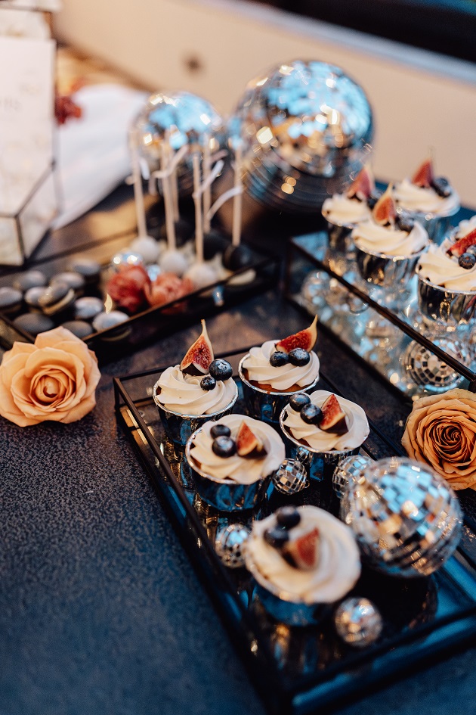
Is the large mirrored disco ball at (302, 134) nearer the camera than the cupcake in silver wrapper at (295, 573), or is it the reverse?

the cupcake in silver wrapper

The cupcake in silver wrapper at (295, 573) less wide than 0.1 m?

yes

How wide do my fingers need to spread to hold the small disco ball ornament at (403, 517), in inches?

3.0 in

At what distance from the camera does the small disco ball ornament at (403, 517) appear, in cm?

61.7 cm

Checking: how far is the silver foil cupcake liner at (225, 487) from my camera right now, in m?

0.662 m

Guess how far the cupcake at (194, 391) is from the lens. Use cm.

72.3 cm

